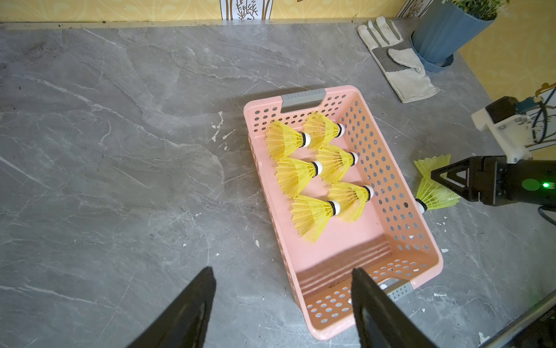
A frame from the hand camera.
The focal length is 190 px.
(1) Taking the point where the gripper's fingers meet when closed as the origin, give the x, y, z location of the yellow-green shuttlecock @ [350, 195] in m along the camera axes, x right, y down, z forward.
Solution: (0.119, -0.009, 0.231)
